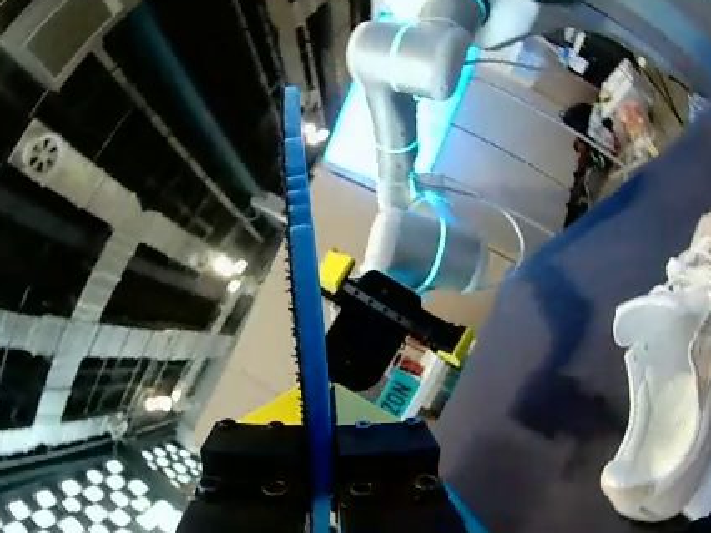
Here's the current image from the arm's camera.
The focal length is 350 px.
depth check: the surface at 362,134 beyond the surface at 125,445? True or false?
false
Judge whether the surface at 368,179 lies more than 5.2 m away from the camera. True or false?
false
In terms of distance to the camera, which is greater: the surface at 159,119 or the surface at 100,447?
the surface at 100,447
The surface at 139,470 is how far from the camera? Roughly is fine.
approximately 6.1 m
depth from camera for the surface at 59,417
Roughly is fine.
approximately 4.7 m
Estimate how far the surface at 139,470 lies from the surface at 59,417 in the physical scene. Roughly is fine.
approximately 2.4 m
